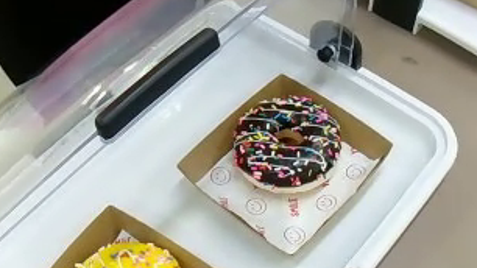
Quick one: depth of the sprinkled donut at (287, 139) in inches?
=> It's about 18.9 inches away.
Would a ruler show the sprinkled donut at (287, 139) as wider than 2 inches?
=> yes
